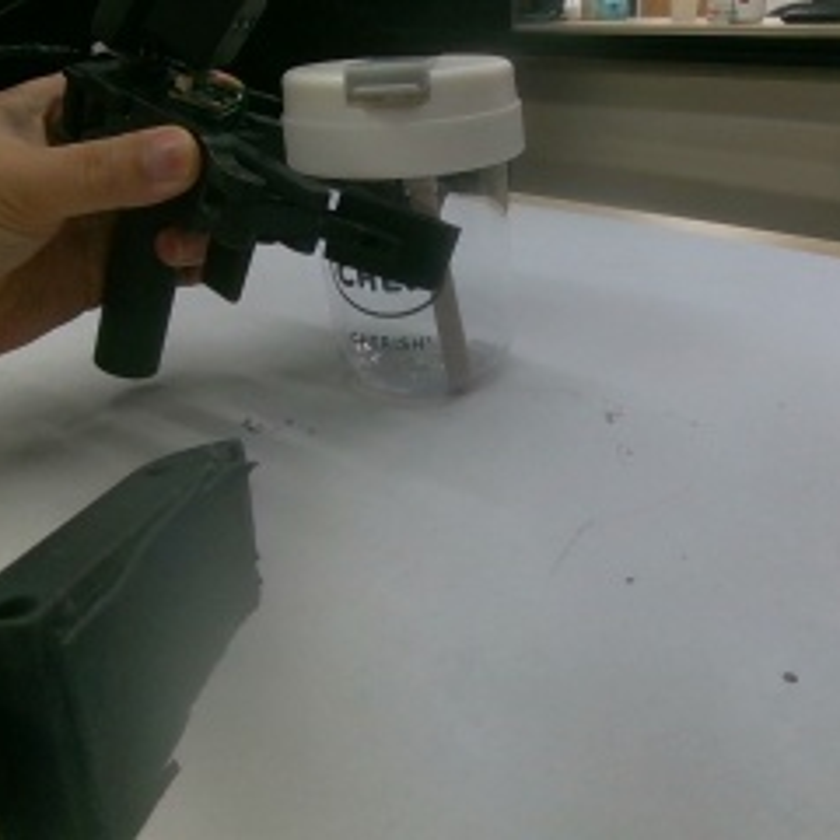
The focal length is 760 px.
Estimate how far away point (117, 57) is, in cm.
23.8
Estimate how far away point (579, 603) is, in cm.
19.4
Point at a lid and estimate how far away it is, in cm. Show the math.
Pixel: (390, 117)
Edge pixels: (284, 122), (518, 113)
Size in pixels = sqrt((518 - 284)**2 + (122 - 113)**2) = 234 px
True size ~ 7.6 cm
Depth = focal length * true size / size in pixels = 760 * 7.6 / 234 = 24.7 cm
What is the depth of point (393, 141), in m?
0.232
